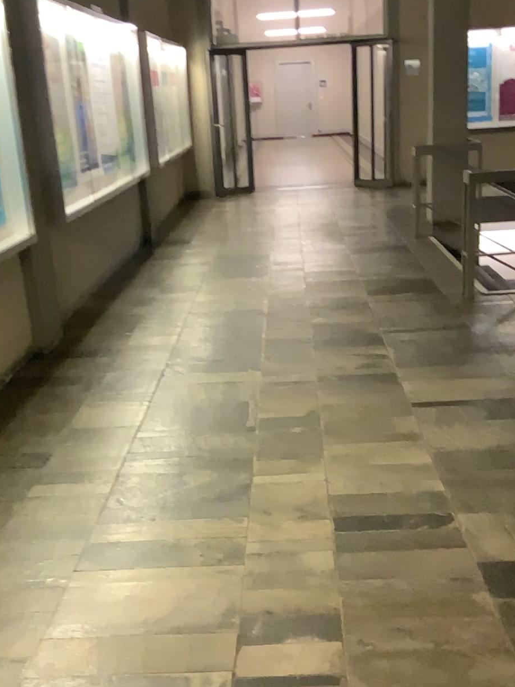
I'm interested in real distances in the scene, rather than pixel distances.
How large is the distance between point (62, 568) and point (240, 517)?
677 millimetres

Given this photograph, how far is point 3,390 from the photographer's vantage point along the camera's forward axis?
196 inches

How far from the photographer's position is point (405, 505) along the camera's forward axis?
3325 millimetres

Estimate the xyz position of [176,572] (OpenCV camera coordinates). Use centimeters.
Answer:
(-27, 76, 294)

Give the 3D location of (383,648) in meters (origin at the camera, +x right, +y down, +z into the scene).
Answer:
(0.35, 0.85, 2.45)

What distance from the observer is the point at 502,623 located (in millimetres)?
2533

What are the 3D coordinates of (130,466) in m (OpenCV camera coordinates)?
(-0.55, 0.53, 3.85)

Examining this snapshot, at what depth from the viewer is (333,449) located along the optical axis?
388 cm

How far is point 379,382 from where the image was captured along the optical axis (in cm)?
472

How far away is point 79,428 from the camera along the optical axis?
4374mm

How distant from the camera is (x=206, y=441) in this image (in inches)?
160

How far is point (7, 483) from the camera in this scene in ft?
12.4

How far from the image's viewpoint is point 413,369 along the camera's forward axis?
4.88 m
